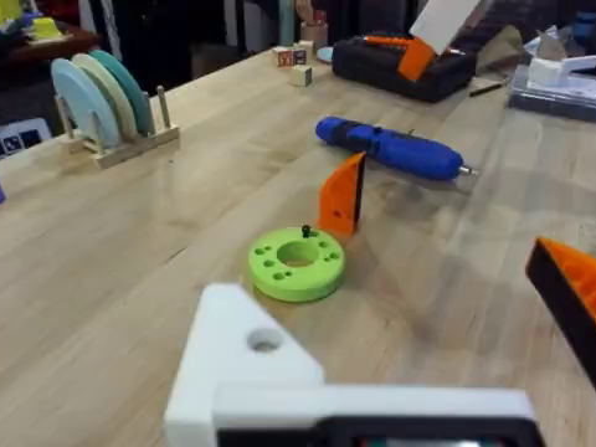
breadth of the blue screwdriver (mm):
44
the blue screwdriver end-to-end length (mm):
215
range to the green disc @ <297, 262> (mm):
430
the blue screwdriver depth (from camera) (mm):
555
the green disc @ <297, 262> grasp width (mm):
85
the blue screwdriver @ <419, 155> distance from the green disc @ <297, 262> (mm):
225
